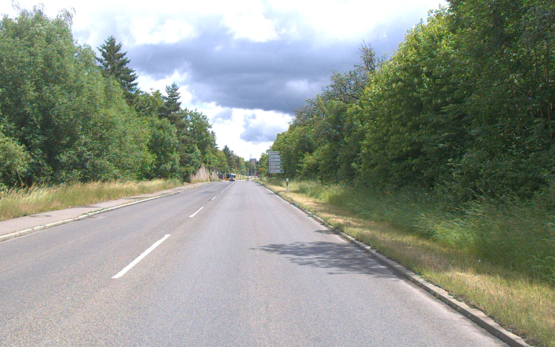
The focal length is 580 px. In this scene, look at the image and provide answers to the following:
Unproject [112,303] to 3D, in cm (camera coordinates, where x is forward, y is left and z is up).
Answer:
(680, 193, -145)

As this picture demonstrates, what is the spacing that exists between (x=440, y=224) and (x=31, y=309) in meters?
9.10

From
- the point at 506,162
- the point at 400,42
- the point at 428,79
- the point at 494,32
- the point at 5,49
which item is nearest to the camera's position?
the point at 506,162

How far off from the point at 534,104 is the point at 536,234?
798 cm

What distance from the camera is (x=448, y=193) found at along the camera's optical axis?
58.1 ft

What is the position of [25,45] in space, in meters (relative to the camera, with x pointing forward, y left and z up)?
(35.63, 15.64, 7.57)

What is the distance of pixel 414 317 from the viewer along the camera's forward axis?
21.0 feet

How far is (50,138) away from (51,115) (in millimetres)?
1537

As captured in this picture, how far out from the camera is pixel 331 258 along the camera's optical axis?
10.7 metres

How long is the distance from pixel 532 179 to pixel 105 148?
30.2m

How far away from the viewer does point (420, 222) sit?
47.1 ft

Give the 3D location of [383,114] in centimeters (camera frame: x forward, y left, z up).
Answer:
(2578, -465, 248)

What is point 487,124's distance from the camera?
16036 mm

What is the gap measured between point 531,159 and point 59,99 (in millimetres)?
28851

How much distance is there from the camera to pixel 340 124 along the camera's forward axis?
4551cm

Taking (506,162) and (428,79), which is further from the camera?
(428,79)

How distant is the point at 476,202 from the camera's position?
45.8 feet

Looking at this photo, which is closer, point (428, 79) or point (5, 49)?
point (428, 79)

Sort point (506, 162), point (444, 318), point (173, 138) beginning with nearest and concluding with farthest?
1. point (444, 318)
2. point (506, 162)
3. point (173, 138)

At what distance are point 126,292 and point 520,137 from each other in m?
12.0

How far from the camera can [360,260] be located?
10.6m

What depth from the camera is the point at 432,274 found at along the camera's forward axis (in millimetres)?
8262

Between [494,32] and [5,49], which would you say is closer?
[494,32]
